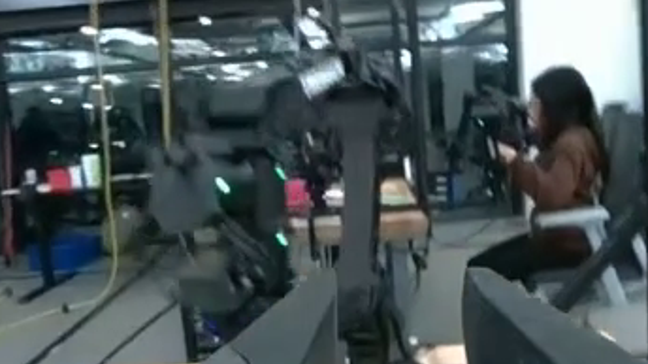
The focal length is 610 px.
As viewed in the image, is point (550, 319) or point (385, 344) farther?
point (385, 344)

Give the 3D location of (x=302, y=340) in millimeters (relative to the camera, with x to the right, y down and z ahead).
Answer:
(-3, 20, 76)

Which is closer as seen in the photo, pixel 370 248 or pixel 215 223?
pixel 215 223

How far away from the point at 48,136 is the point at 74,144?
214mm

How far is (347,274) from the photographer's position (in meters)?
0.715

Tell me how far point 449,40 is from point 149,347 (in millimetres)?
3141

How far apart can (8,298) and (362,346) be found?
4.458 metres

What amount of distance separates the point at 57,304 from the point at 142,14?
7.321ft

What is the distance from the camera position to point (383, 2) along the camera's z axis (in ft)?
14.962

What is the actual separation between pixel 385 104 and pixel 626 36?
426.6 cm

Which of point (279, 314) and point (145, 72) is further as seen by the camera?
point (145, 72)

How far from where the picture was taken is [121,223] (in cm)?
496.3

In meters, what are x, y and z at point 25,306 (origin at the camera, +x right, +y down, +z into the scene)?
(-2.044, 0.854, 4.234)

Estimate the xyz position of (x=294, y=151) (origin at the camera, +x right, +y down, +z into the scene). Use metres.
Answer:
(-0.027, -0.029, 0.587)

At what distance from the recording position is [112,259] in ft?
16.401

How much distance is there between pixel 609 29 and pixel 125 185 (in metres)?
3.787

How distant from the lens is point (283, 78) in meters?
0.557

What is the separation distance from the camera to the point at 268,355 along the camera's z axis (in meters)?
0.072

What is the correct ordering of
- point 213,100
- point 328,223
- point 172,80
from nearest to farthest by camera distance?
point 213,100 < point 328,223 < point 172,80

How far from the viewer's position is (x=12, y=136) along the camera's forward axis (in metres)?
4.857

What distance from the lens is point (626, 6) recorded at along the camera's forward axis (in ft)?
14.127

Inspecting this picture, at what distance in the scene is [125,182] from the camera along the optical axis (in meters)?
4.742

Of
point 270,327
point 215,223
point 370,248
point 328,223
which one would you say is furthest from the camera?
point 328,223
